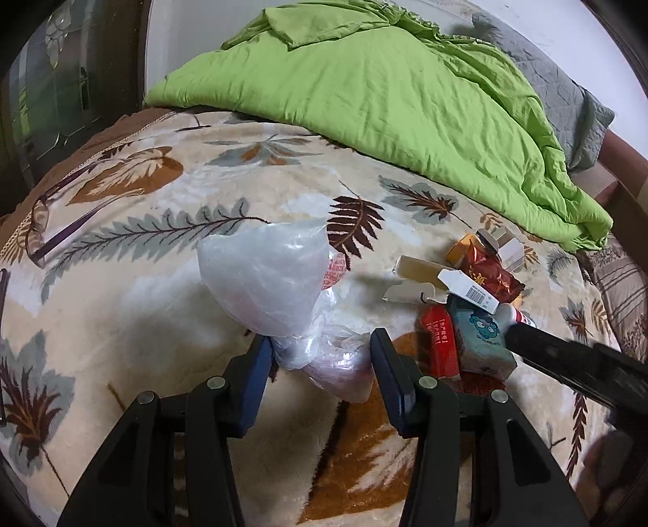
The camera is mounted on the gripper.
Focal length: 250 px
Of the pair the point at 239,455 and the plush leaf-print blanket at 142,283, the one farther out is the plush leaf-print blanket at 142,283.
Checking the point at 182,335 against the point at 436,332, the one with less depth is the point at 182,335.
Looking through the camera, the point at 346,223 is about 25.4 cm away.
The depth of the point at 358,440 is 11.9 cm.
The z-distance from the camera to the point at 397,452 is 11.7 cm.
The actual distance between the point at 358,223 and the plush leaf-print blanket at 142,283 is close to 21.4 cm.
